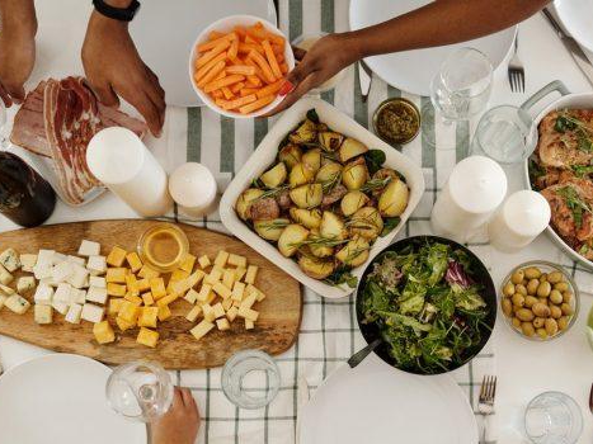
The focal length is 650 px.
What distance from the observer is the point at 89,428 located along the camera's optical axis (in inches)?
53.0

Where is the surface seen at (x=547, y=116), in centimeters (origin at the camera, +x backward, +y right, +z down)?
(-135, 53, -22)

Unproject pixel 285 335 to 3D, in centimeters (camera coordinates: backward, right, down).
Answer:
(-134, -2, 23)

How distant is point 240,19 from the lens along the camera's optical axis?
127 centimetres

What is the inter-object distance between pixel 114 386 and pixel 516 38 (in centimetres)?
111

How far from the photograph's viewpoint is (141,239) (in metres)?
1.35

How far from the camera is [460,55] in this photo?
1322 millimetres

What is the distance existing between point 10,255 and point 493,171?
0.99 meters

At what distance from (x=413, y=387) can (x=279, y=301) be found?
1.06 ft

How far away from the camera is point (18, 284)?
138cm

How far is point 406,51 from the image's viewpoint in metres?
1.34

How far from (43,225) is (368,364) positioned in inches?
29.5

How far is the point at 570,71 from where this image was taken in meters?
1.45

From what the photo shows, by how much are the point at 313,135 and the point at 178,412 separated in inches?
24.2

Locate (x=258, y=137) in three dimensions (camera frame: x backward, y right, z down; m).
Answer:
(-1.42, -0.08, -0.18)

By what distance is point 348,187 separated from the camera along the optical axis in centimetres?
130

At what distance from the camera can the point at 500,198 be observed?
116 cm

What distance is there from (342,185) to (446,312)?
32 centimetres
